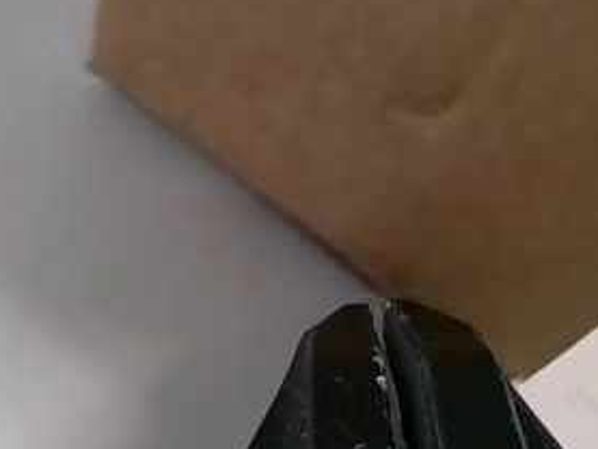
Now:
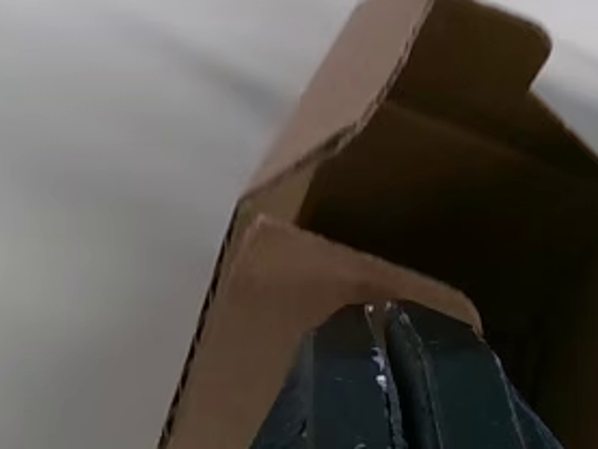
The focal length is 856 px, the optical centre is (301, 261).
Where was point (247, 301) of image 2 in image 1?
moved
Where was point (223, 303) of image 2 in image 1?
moved
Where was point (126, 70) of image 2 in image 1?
out of view
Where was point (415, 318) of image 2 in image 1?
on the gripper
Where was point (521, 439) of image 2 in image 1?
on the gripper
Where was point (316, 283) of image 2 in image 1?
moved
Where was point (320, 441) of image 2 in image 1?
on the gripper
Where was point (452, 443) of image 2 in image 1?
on the gripper
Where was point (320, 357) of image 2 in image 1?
on the gripper
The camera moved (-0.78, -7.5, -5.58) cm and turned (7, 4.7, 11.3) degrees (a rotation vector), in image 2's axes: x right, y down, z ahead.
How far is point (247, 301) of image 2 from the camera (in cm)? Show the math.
In image 1: it moved, so can't triangulate
Depth by eye: about 10.5 cm
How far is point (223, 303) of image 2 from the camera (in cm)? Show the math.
In image 1: it moved, so can't triangulate
Depth by eye: about 10.6 cm
